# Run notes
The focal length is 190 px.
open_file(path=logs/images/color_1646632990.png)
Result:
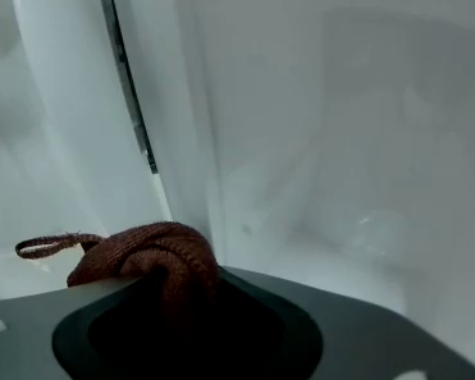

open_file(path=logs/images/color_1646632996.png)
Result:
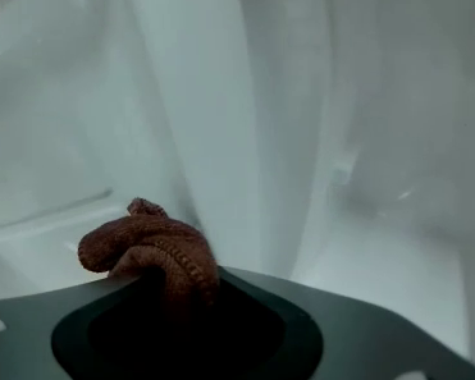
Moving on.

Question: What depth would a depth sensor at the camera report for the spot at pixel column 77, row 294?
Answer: 2.0 inches

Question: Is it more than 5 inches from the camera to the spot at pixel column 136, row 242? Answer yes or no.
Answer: no

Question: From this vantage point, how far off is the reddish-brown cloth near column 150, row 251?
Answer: 3.2 inches

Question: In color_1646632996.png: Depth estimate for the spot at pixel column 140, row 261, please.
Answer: 3.2 inches

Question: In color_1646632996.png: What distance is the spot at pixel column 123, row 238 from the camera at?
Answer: 3.5 inches

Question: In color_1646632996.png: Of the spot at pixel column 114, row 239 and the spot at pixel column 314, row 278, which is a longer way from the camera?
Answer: the spot at pixel column 314, row 278

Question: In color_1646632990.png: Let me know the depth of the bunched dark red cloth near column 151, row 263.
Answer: 3.1 inches

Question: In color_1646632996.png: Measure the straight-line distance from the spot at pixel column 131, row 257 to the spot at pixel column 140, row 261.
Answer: 0.2 inches

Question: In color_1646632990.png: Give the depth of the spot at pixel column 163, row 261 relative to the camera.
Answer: 3.1 inches

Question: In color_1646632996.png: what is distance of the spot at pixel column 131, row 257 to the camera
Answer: 3.3 inches

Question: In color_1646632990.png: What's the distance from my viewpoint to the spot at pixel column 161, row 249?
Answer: 3.3 inches

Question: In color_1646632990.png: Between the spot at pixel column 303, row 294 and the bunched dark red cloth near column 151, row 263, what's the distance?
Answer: 2.5 inches

